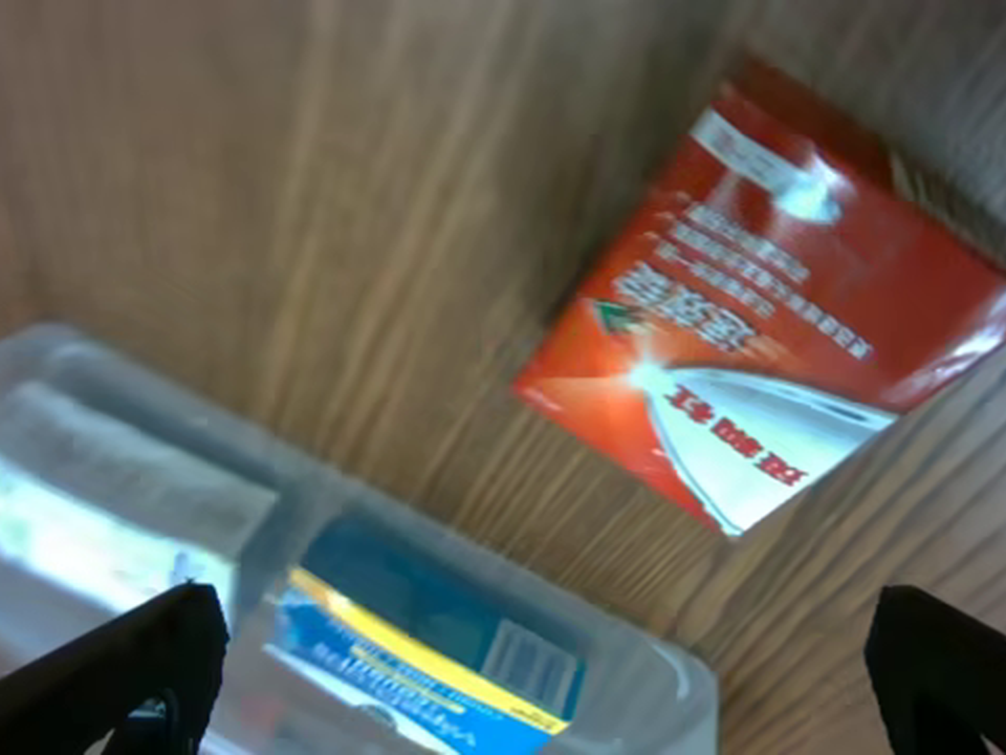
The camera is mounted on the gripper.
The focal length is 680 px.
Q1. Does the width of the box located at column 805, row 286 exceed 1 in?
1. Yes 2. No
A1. 1. Yes

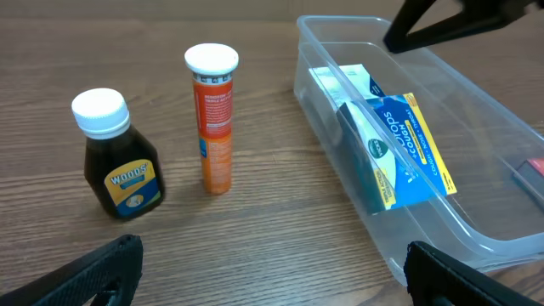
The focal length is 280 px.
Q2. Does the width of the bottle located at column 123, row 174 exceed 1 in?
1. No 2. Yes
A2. 2. Yes

